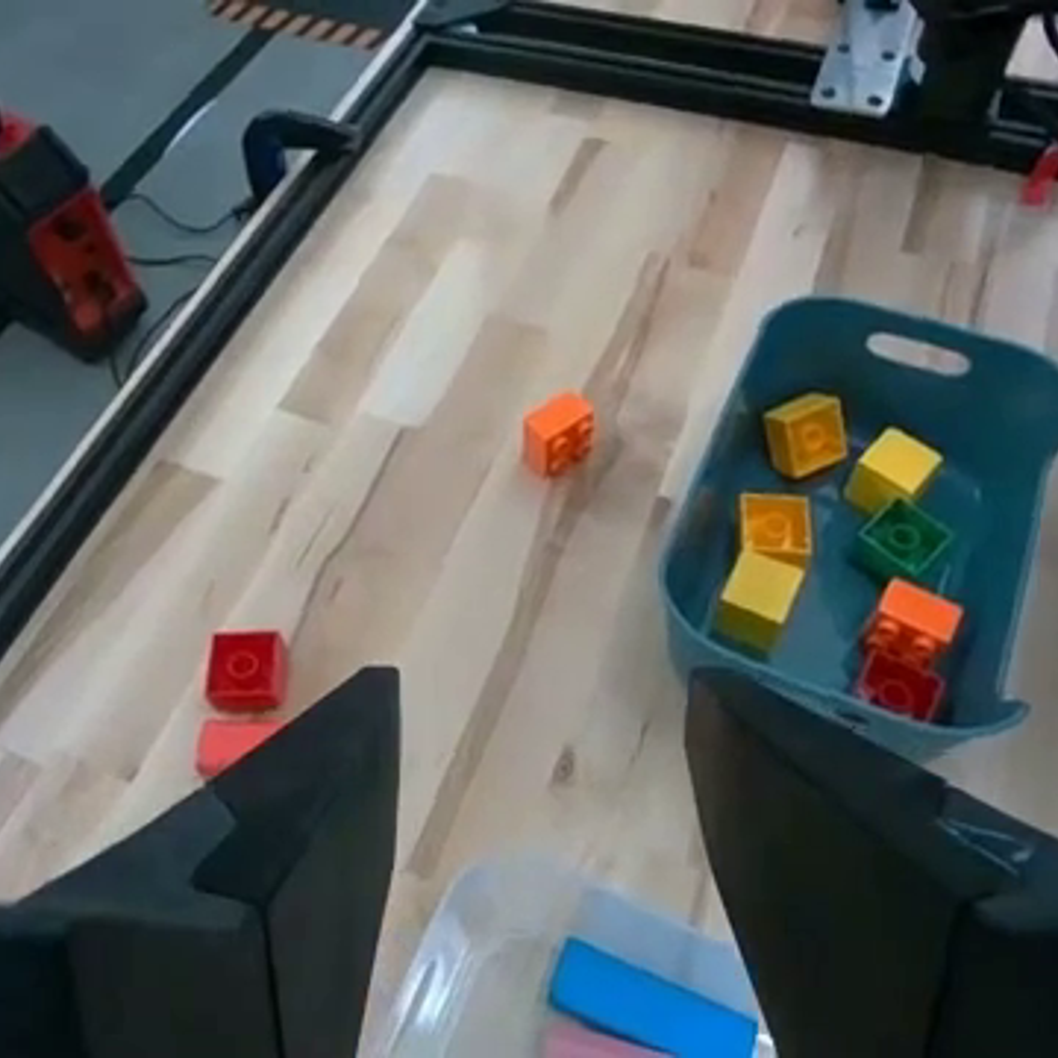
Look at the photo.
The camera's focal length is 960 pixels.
[request] Scanning this photo from bottom to top, which do you reach first, the yellow block at x=894, y=471 or the red cube at x=248, y=674?
[reply] the red cube
[request] Which way, right or left in the camera view, would the yellow block at x=894, y=471 need to slide to close the horizontal gap with the orange cube at x=559, y=427?
[reply] left
[request] Does moving the yellow block at x=894, y=471 to the image centre require decreasing its x-coordinate?
[reply] yes
[request] Which side of the photo, bottom or top, should a crop start from so that the red cube at x=248, y=674 disappears before the yellow block at x=894, y=471?
[reply] bottom
